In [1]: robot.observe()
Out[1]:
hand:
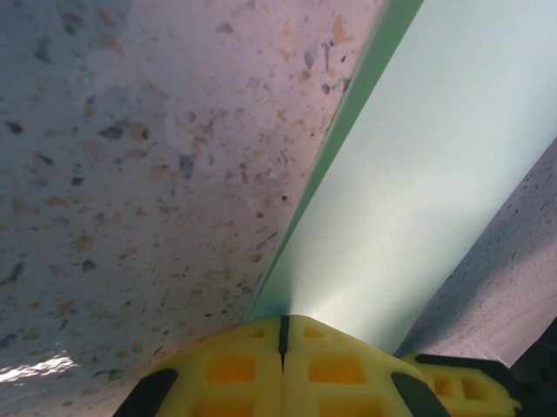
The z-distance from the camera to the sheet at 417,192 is 9.8 cm.
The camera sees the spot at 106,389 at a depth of 7.0 cm.
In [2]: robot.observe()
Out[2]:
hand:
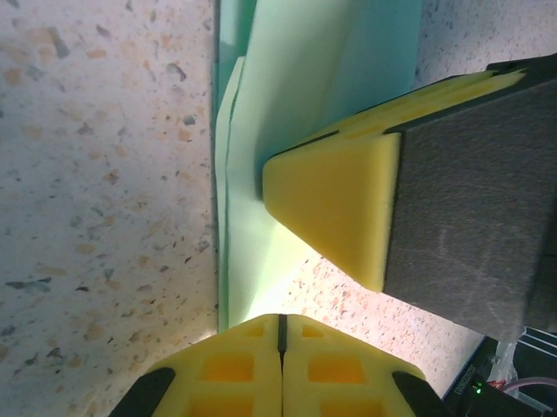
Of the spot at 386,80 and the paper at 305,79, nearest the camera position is the paper at 305,79.
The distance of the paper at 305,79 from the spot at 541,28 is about 26.8 cm.
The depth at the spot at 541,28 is 25.7 cm.
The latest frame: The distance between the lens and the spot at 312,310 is 13.1 cm.
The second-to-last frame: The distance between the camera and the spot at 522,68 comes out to 9.6 cm.
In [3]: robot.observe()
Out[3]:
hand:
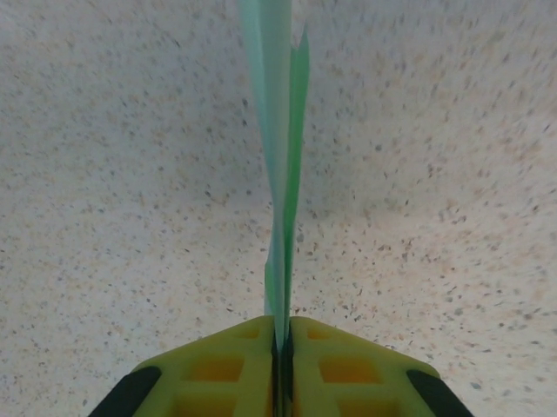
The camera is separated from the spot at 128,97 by 21.8 cm.
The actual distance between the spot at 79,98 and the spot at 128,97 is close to 4.0 cm.
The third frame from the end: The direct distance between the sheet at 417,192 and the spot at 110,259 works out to 8.1 cm.
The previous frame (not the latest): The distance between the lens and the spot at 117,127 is 6.7 cm.
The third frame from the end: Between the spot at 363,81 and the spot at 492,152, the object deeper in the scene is the spot at 492,152.
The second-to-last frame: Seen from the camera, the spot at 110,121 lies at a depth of 6.6 cm.
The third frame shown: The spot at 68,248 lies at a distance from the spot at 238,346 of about 20.5 cm.
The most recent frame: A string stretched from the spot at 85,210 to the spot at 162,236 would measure 6.1 cm.
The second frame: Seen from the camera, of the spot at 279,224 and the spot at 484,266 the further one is the spot at 279,224.
